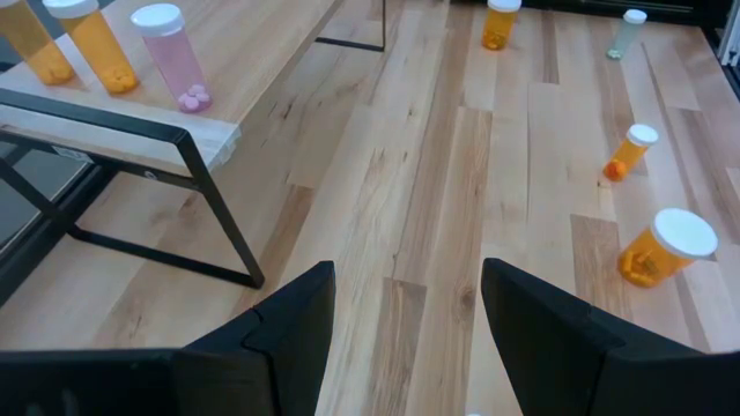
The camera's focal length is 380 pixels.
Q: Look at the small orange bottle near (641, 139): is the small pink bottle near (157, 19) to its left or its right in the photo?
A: left
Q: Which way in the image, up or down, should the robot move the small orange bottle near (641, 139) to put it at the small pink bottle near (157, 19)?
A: up
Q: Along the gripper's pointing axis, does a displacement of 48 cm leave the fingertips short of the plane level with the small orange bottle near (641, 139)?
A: no
